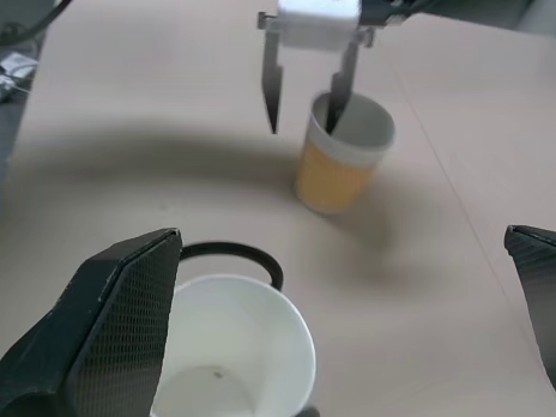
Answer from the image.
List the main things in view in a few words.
cups, gripper jaws, tabletop, cables
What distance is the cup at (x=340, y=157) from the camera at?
About 33.9 cm
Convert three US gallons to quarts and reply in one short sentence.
Three US gallons is 12 quarts.
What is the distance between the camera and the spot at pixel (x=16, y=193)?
About 33.6 cm
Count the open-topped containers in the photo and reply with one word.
Two
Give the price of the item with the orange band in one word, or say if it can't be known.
Unknown
